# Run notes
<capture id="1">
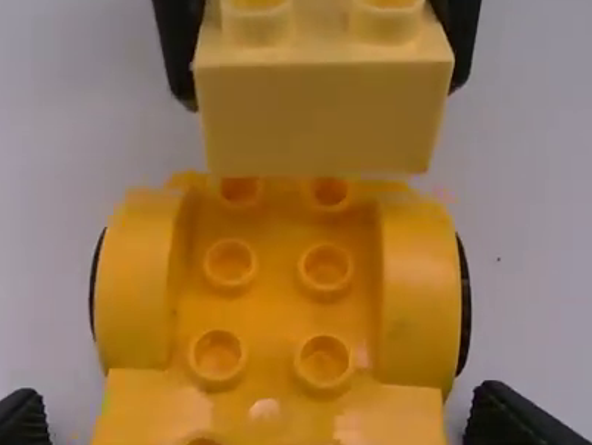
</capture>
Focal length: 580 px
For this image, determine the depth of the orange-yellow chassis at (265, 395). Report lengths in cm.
8.7 cm
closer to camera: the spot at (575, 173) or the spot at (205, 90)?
the spot at (205, 90)
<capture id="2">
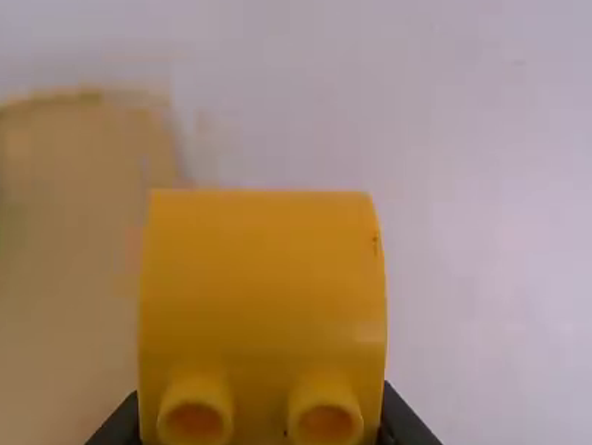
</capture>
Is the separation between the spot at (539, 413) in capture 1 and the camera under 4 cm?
no
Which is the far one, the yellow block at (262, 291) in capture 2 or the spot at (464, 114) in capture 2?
the spot at (464, 114) in capture 2
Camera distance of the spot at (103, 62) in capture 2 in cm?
23.1 cm
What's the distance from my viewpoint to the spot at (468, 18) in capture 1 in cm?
7.8 cm
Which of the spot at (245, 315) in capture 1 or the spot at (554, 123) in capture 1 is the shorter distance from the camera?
the spot at (245, 315) in capture 1
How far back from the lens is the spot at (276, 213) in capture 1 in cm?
10.6 cm
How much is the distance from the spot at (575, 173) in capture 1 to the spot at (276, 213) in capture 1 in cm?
8.0 cm
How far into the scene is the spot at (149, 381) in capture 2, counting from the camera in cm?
7.5 cm
